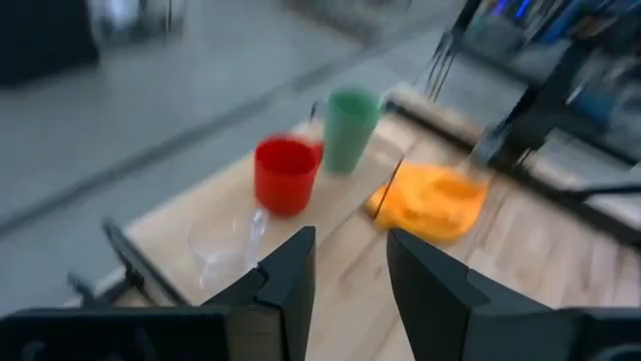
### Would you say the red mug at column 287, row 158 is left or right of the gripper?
Left

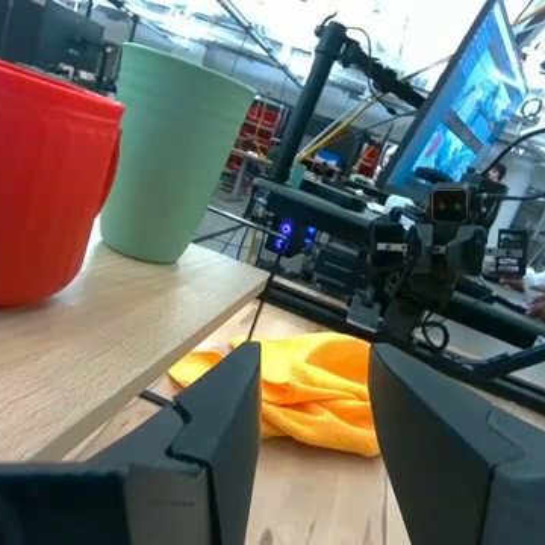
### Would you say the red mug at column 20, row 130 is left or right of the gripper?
Left

